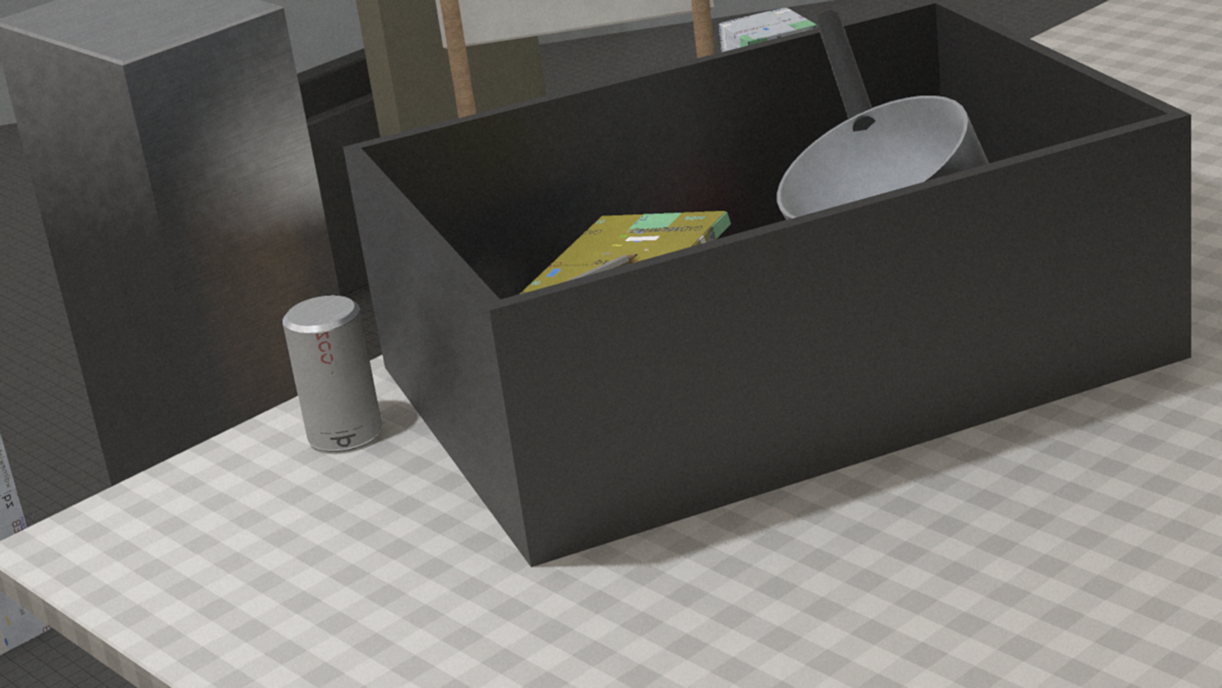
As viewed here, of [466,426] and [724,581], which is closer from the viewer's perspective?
[724,581]

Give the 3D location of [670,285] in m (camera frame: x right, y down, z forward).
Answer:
(0.044, -0.044, 1.588)

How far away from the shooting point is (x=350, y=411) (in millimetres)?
1821

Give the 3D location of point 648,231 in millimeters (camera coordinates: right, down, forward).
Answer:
(32, -96, 1835)

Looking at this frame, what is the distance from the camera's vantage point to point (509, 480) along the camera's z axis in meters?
1.626

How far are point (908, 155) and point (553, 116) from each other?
325 millimetres

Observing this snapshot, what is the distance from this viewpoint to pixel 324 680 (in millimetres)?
1534

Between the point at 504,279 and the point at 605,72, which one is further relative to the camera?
the point at 605,72

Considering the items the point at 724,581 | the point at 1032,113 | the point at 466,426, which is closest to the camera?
the point at 724,581

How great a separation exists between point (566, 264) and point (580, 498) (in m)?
0.273

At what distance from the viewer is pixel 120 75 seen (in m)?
2.912

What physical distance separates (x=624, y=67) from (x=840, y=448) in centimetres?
349.9

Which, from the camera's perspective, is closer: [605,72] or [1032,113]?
[1032,113]

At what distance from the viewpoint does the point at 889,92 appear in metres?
2.054

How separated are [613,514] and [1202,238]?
704 mm

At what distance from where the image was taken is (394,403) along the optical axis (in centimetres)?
190.9

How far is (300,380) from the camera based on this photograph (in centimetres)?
181.6

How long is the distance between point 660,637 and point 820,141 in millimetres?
502

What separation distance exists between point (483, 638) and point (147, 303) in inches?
67.04

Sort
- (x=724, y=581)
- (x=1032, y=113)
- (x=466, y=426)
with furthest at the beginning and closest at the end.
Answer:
(x=1032, y=113) > (x=466, y=426) > (x=724, y=581)

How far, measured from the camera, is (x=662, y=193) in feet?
6.568

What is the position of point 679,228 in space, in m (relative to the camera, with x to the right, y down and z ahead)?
(0.058, -0.099, 1.819)

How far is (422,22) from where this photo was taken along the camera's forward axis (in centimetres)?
390.2
